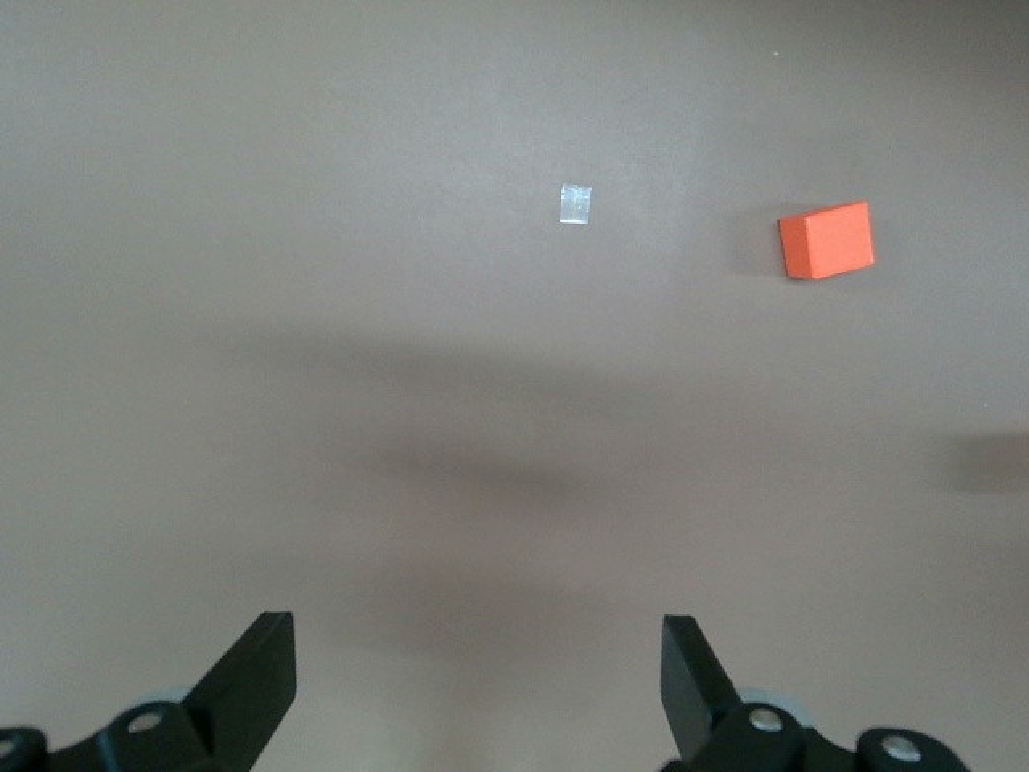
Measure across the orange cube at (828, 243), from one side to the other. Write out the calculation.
Physical span ≈ 5.1 cm
Edge pixels: (822, 210), (834, 274)
Apparent span = √((834 - 822)² + (274 - 210)²) = 65 px
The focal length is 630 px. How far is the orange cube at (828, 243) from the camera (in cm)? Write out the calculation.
Depth = focal length × physical span / apparent span = 630 × 5.1 / 65 = 49.4 cm
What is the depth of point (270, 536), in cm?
57.4
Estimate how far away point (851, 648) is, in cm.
61.1
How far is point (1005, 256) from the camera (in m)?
0.53
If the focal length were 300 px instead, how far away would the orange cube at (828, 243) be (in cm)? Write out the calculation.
Depth = focal length × physical span / apparent span = 300 × 5.1 / 65 = 23.5 cm
